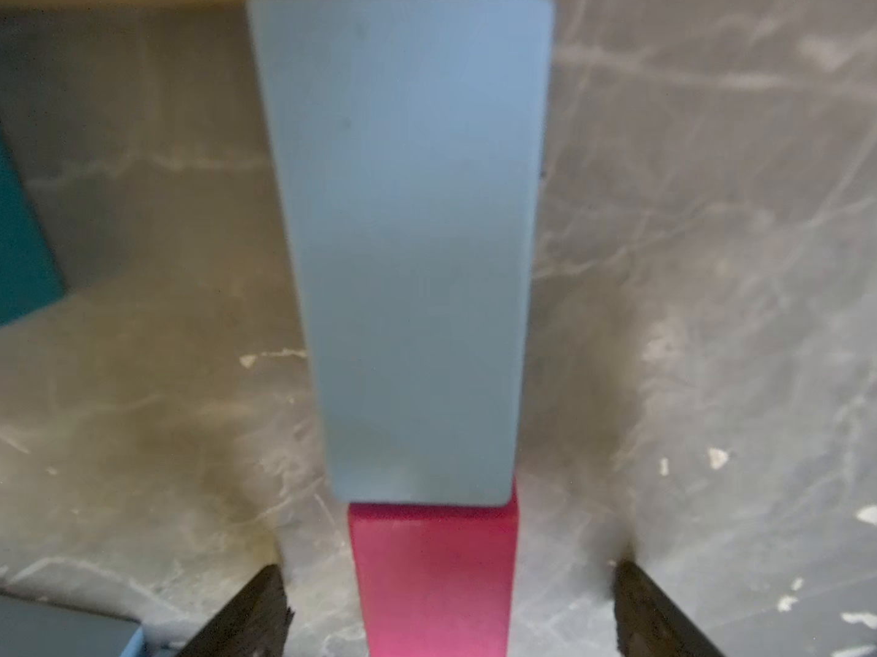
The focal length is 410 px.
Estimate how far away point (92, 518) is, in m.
0.091
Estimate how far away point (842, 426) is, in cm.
7.3
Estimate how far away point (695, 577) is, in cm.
9.2
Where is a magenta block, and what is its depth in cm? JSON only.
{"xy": [436, 556], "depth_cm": 7.0}
